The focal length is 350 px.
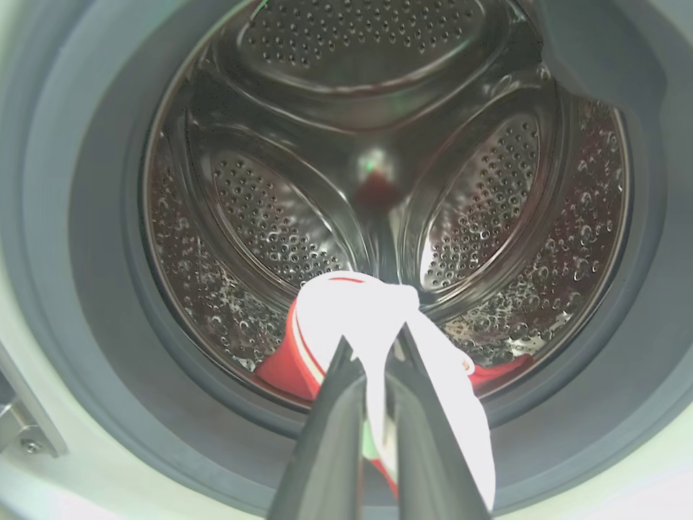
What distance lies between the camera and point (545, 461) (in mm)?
197

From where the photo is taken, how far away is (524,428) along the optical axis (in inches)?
8.30

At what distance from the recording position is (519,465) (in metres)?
0.201

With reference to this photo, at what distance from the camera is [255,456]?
216mm

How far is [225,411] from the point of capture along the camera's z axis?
9.11 inches

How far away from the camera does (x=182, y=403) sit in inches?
8.54

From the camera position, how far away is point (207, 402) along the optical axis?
22.9 centimetres
